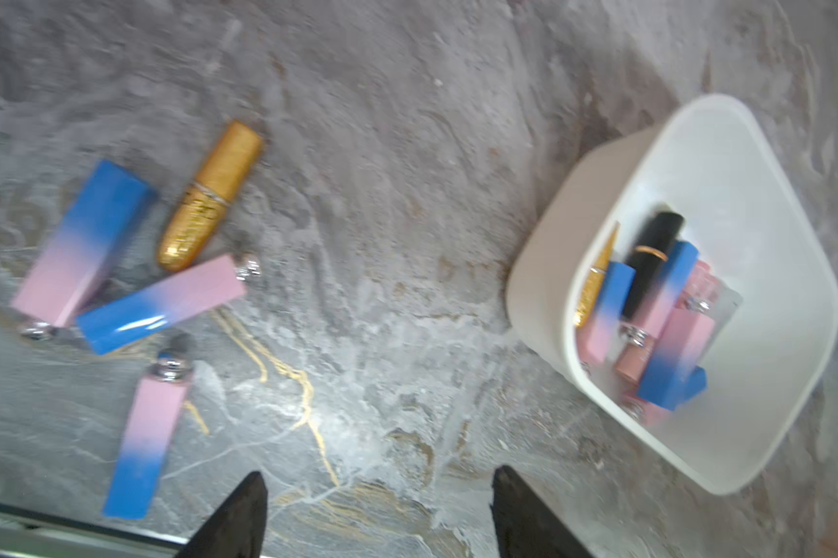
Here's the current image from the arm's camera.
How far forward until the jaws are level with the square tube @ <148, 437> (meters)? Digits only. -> 0.049
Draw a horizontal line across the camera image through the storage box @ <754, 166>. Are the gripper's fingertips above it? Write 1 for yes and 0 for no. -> 0
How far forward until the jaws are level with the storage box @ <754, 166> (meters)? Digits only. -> 0.140
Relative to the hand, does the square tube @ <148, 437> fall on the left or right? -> left
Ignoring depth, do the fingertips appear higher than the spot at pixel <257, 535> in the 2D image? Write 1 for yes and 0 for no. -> 1
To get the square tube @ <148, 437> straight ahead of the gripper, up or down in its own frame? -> down
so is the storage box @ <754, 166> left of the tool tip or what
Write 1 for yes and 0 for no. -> 0
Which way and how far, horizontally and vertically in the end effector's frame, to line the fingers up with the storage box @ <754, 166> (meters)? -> right: 0.219, up: 0.066
